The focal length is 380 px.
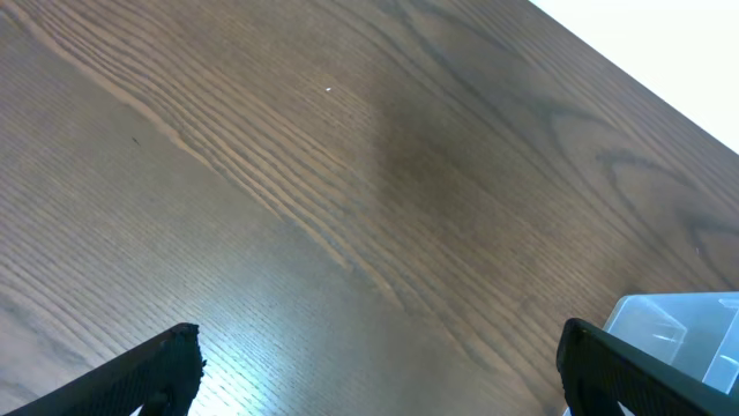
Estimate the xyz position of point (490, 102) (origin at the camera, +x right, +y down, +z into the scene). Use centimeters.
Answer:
(12.3, -11.0, 38.9)

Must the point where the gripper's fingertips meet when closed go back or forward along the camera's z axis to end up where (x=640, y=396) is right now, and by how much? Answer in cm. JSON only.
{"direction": "back", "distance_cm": 2.8}

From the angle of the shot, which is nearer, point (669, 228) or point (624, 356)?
point (624, 356)

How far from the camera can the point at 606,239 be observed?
1.249 ft

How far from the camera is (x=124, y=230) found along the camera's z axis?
33.1 cm

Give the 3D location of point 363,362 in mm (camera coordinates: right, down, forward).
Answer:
(-8, 138, 337)

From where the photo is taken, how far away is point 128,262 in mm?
327

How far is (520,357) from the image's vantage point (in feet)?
1.158

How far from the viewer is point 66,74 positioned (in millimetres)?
346

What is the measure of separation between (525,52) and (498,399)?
353 mm

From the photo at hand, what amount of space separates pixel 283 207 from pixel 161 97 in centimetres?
15.7

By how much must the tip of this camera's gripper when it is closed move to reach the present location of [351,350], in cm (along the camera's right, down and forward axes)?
(-1.7, 9.4, 24.2)

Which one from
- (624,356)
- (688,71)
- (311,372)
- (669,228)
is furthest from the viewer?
(669,228)

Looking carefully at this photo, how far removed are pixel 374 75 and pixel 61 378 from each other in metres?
0.386

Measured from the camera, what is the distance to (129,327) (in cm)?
32.0

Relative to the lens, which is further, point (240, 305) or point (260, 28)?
point (260, 28)

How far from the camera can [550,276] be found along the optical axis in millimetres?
368

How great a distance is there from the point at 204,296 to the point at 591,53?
0.470m

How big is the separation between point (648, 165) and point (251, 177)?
41.3 cm

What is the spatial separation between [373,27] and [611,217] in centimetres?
31.6

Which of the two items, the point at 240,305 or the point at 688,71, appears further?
the point at 688,71

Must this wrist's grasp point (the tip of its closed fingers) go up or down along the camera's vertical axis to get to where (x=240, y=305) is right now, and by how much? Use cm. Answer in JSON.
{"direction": "down", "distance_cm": 5.3}

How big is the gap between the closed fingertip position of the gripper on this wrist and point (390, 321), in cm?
26.0

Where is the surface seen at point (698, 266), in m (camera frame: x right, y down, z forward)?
(0.341, 0.060, 0.388)

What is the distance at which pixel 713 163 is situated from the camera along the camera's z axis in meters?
0.407

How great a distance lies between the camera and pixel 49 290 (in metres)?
0.317

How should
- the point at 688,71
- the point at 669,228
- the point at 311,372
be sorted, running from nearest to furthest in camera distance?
the point at 311,372 → the point at 688,71 → the point at 669,228
